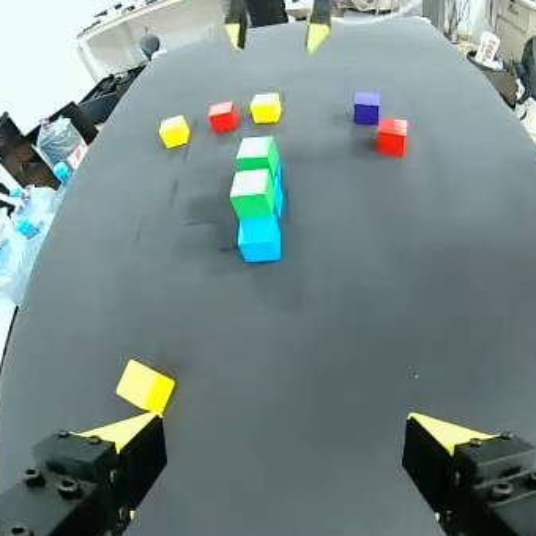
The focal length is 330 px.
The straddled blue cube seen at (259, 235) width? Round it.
4 centimetres

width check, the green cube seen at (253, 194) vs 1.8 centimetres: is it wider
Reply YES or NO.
YES

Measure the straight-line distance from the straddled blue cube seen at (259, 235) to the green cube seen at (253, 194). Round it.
4 centimetres

